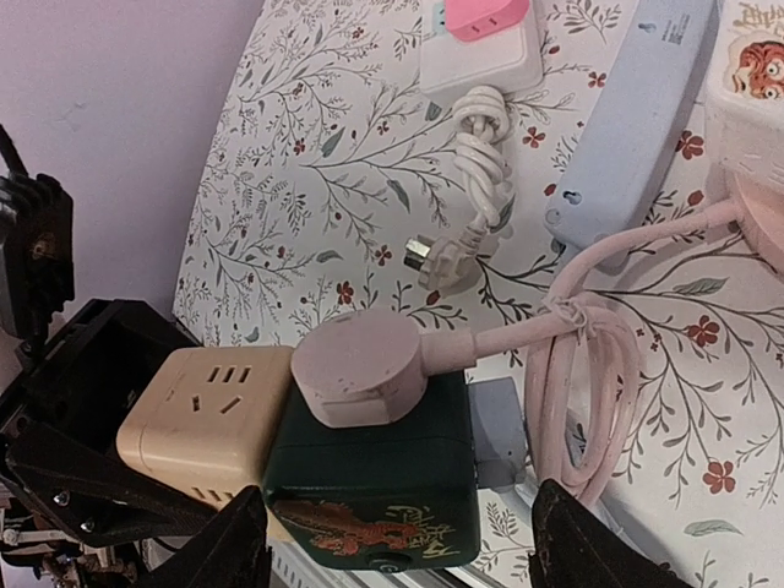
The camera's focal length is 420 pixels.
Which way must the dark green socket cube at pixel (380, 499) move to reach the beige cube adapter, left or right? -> Left.
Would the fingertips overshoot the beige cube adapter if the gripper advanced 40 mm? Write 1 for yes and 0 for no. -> 1
